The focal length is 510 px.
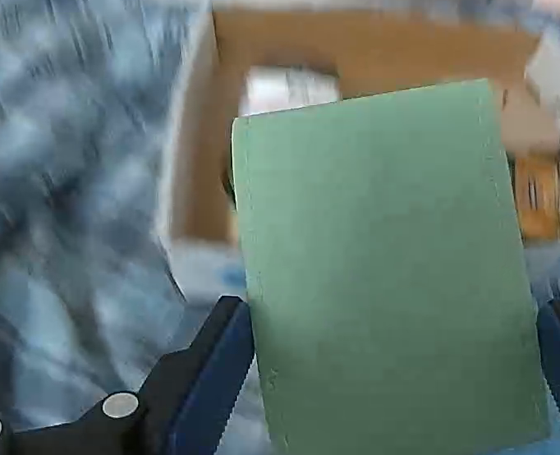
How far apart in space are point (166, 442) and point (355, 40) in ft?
0.97

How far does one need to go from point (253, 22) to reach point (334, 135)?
0.700 feet

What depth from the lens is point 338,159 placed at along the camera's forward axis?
0.407ft

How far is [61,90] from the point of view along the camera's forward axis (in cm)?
28.1

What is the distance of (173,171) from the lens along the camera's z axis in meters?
0.21

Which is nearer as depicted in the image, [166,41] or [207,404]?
[207,404]

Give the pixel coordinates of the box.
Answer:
[199,112]

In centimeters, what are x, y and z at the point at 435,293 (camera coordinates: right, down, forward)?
(3.6, 1.6, 11.4)

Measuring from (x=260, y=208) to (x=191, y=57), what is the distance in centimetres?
16.4

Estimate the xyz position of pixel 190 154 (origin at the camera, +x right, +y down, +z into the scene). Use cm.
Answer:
(-4.6, -3.5, 24.8)

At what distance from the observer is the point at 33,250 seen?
0.696 ft

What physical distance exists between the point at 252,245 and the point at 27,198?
0.15 metres

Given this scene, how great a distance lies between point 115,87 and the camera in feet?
1.00

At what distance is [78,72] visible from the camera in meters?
0.30

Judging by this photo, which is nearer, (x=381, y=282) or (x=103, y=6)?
(x=381, y=282)

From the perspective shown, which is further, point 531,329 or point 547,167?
point 547,167

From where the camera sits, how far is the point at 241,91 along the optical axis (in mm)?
307

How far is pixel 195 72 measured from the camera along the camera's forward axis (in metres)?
0.27
